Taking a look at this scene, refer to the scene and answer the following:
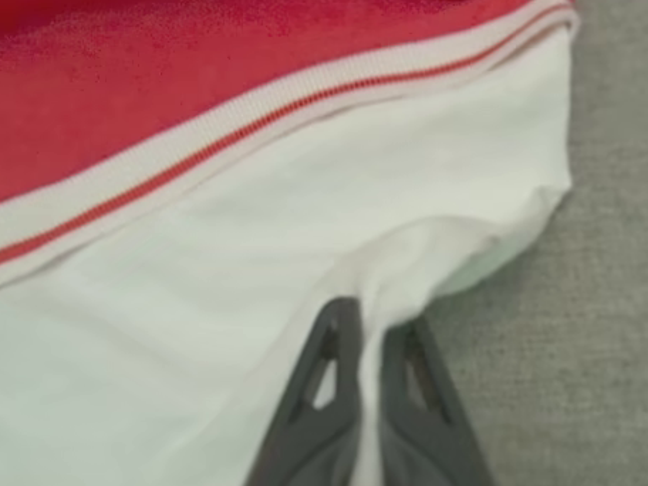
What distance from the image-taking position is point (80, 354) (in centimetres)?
14.1

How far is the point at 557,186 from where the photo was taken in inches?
5.29

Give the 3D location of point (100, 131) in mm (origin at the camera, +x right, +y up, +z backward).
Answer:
(-50, 25, -161)

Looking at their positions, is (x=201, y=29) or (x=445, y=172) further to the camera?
(x=201, y=29)

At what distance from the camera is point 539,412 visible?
0.119m

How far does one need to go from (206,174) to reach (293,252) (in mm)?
26

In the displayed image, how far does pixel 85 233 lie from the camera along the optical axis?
151 mm

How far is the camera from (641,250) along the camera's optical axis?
0.420 feet

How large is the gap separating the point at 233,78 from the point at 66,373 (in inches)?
2.84

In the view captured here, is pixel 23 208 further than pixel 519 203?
Yes

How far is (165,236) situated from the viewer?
14.8 cm

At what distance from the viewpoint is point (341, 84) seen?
15.0 cm

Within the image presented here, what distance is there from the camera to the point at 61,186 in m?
0.156

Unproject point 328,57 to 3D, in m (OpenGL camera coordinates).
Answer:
(0.001, 0.041, -0.156)

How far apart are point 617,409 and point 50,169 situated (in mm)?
127

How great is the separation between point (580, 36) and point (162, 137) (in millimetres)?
96

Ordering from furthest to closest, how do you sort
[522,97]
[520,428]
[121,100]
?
[121,100] → [522,97] → [520,428]

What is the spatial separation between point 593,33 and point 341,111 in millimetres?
62

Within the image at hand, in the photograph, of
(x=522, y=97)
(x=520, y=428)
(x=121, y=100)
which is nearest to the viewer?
(x=520, y=428)

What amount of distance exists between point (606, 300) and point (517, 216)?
0.89 inches

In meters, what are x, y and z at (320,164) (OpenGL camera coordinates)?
(-0.001, 0.016, -0.145)

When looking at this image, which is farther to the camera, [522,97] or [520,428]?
[522,97]

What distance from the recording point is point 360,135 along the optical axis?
0.473ft
